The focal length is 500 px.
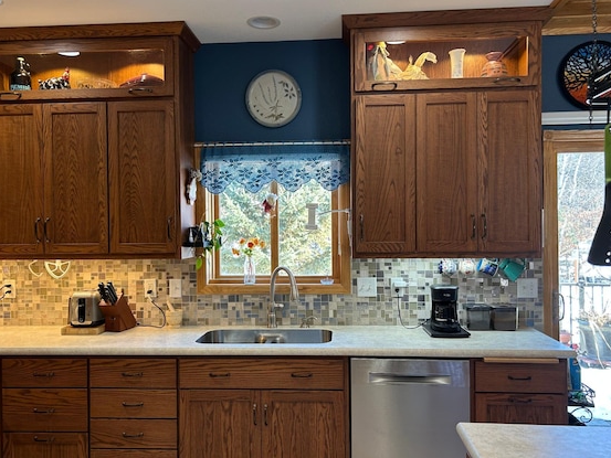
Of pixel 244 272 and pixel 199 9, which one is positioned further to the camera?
pixel 244 272

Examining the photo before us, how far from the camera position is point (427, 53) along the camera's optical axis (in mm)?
2911

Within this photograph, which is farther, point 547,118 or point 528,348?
point 547,118

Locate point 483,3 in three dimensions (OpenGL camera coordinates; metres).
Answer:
(0.94, 1.19, -2.67)

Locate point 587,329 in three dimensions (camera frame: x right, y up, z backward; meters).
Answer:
(1.72, -0.62, -3.10)

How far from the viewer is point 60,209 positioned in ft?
9.47

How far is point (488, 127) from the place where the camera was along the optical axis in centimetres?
275

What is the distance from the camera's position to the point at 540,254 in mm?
2755

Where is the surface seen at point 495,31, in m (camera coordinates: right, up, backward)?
(1.04, 1.08, -2.77)

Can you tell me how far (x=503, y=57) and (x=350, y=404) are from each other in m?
2.09

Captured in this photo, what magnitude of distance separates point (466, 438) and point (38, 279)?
9.18 ft

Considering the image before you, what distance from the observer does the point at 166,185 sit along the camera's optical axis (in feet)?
9.34

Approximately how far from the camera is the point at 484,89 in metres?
2.75

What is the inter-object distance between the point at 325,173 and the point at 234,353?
1197mm

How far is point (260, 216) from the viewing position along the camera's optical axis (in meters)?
3.22

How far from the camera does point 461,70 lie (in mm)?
2852

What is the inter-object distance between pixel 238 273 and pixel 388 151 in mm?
1224

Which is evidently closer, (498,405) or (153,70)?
(498,405)

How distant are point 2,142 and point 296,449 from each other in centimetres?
238

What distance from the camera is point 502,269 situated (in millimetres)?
3024

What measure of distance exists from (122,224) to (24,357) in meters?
0.84
